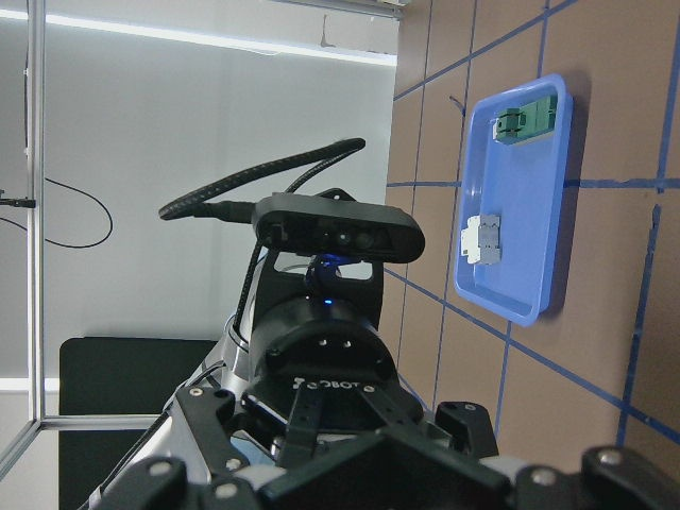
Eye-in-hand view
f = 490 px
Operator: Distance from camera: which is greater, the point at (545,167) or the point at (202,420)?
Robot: the point at (545,167)
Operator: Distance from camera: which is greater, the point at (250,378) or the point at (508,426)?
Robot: the point at (508,426)
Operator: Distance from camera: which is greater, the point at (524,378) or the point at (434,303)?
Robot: the point at (434,303)
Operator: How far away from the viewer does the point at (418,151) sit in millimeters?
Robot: 1169mm
